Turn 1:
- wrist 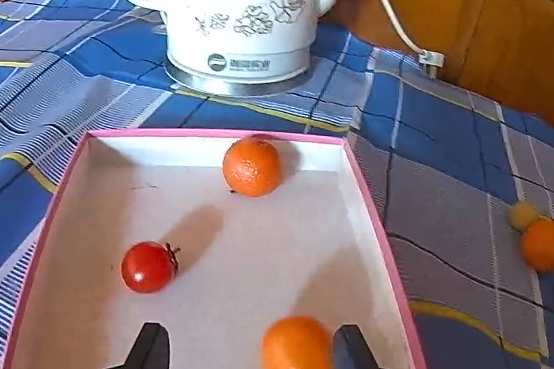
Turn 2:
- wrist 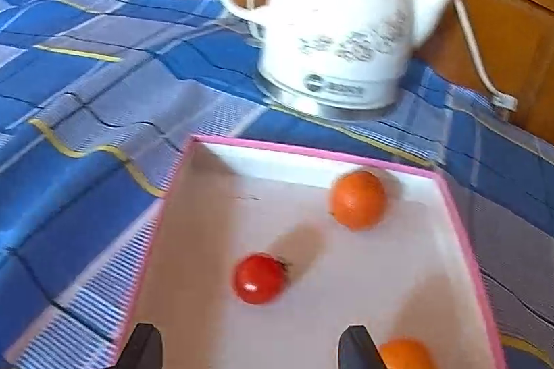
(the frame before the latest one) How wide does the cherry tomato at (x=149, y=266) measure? roughly 0.031 m
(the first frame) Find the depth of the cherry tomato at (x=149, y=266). Its depth is about 0.207 m.
